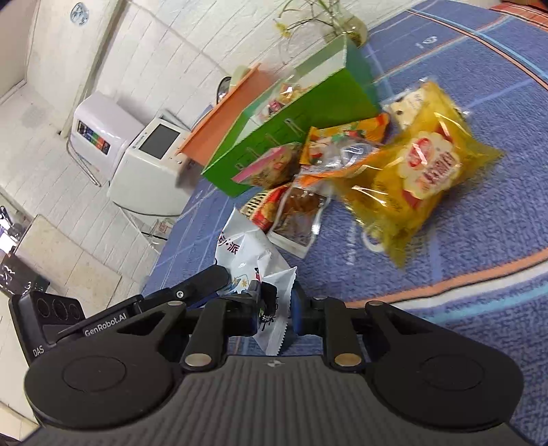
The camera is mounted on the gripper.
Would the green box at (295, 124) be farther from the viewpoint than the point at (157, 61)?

no

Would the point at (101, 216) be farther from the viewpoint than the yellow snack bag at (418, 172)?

yes

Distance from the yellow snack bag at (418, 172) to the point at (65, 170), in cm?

137.0

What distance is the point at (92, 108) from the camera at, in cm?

68.1

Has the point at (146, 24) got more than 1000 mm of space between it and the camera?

no

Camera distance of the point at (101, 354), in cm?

4.8

